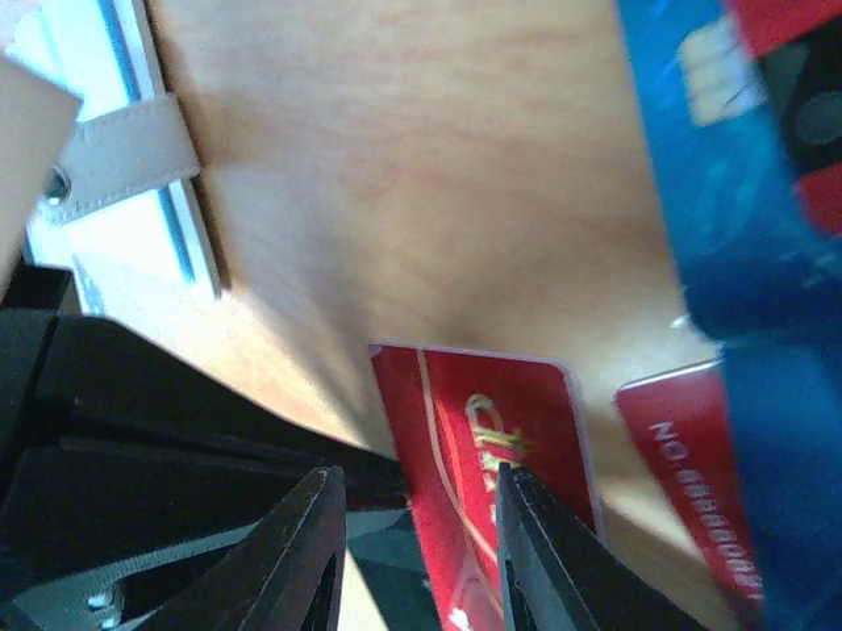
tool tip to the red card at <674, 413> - 0.048 m.
